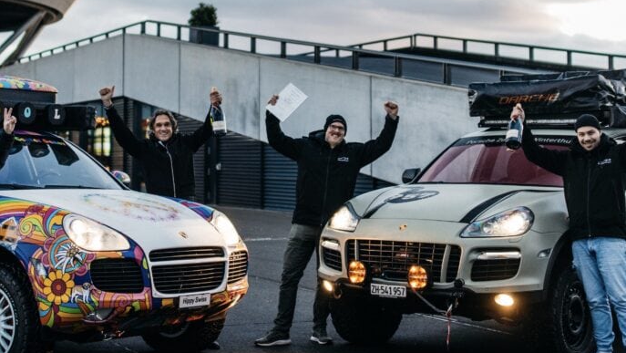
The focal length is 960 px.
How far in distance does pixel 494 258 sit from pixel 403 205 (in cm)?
97

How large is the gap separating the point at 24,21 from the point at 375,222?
5703 cm

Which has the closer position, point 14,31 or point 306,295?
point 306,295

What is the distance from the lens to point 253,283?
1255 cm

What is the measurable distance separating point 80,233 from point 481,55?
95.7 ft

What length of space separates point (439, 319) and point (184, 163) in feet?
10.3

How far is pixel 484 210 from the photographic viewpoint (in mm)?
7375

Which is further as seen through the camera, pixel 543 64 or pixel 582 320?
pixel 543 64

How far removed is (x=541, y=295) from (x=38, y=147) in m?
4.14

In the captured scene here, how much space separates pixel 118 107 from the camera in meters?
35.6

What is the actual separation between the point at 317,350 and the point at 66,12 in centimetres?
5608

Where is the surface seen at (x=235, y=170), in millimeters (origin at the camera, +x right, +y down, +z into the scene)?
(-2357, -203, 29236)

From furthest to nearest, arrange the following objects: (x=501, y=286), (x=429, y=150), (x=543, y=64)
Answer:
(x=543, y=64) > (x=429, y=150) > (x=501, y=286)

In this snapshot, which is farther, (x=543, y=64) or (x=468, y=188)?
(x=543, y=64)

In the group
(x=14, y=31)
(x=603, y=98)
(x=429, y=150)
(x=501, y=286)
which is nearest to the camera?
(x=501, y=286)

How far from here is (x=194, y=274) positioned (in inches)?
272

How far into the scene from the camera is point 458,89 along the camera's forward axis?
70.8 feet

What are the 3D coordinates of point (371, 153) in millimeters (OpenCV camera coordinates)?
(510, -204, 8479)

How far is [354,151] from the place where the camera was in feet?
27.7

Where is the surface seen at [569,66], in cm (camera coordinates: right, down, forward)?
(769, -332, 2897)

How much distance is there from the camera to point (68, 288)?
6346mm

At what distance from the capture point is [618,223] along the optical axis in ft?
23.6

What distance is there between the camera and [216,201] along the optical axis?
99.6ft
